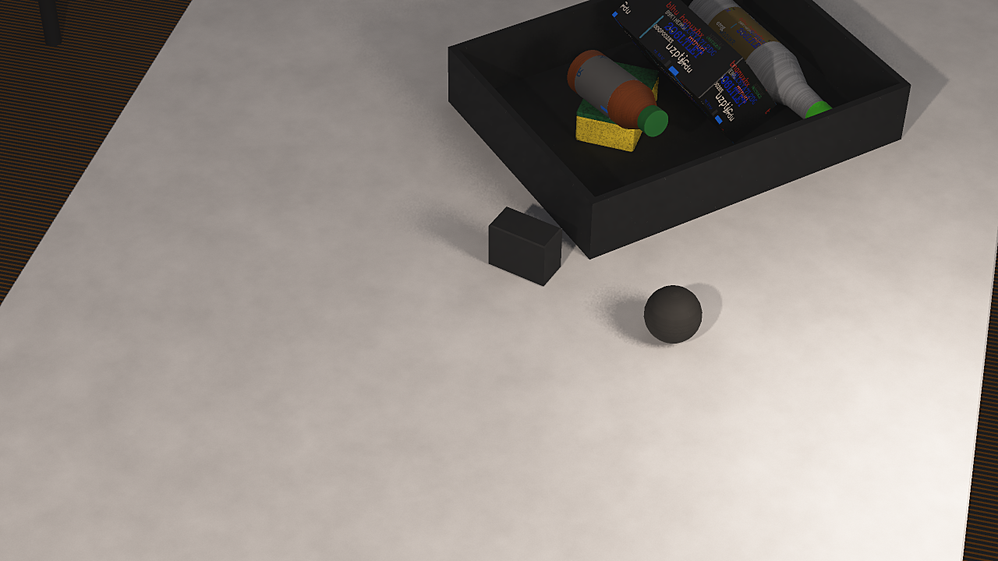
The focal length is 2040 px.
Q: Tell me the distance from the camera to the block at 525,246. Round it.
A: approx. 203 centimetres
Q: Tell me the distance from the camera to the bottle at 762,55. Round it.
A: approx. 224 centimetres
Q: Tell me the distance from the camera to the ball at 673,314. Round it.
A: approx. 195 centimetres
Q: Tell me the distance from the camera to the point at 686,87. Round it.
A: approx. 216 centimetres
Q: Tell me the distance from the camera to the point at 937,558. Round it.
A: approx. 180 centimetres
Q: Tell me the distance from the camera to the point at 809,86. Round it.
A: approx. 229 centimetres
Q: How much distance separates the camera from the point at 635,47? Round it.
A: approx. 234 centimetres
